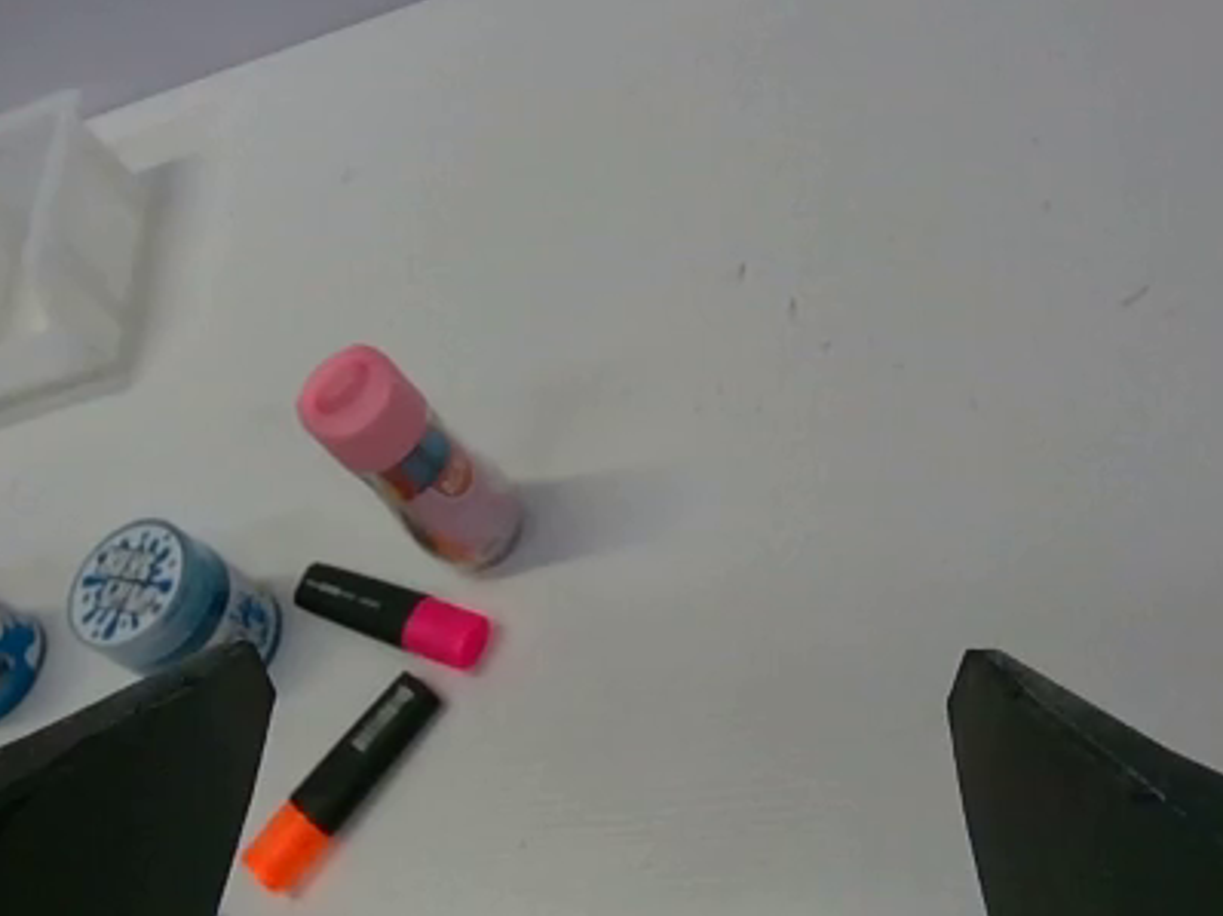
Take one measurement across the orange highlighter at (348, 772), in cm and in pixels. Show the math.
True size: about 10.3 cm
Edge pixels: (260, 881), (421, 684)
Size in pixels = sqrt((421 - 260)^2 + (881 - 684)^2) = 254 px
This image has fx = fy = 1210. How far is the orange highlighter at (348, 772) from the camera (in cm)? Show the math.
Distance from the camera = focal length * true size / size in pixels = 1210 * 10.3 / 254 = 49.1 cm
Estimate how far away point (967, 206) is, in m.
0.55
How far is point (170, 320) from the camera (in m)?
0.71
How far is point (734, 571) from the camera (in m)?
0.50
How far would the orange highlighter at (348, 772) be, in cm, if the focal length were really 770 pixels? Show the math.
Distance from the camera = focal length * true size / size in pixels = 770 * 10.3 / 254 = 31.2 cm
